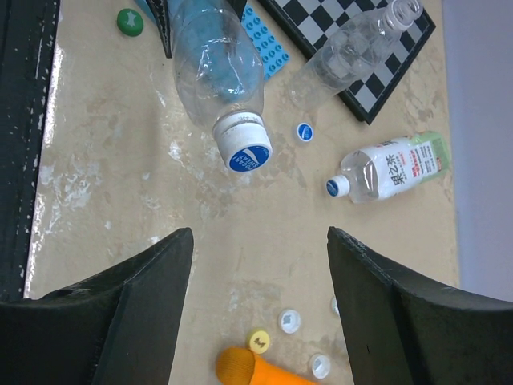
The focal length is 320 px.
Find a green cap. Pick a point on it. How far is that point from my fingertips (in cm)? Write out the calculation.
Where the fingertips would meet: at (259, 235), depth: about 14.9 cm
Green cap: at (131, 23), depth: about 37.5 cm
Ahead = object depth - fingertip depth = 37.5 - 14.9 = 22.6 cm
Right of the fingertips: about -15.7 cm
Down from the fingertips: about -22.7 cm
Distance = sqrt(ahead^2 + right^2 + down^2) = sqrt(22.6^2 + (-15.7)^2 + (-22.7)^2) = 35.7 cm
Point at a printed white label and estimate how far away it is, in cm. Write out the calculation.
Location: (403, 164)
Opposite edges: (394, 139), (411, 188)
Apparent size = sqrt((411 - 394)^2 + (188 - 139)^2) = 52 px
Real size: about 7.8 cm
Depth = focal length * real size / apparent size = 320 * 7.8 / 52 = 48.0 cm
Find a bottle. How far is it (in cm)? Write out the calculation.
Location: (380, 172)
Opposite edges: (380, 144), (395, 194)
Apparent size = sqrt((395 - 380)^2 + (194 - 144)^2) = 52 px
Real size: about 7.7 cm
Depth = focal length * real size / apparent size = 320 * 7.7 / 52 = 47.4 cm
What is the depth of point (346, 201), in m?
0.508
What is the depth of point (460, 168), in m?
0.650
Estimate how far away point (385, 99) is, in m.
0.546
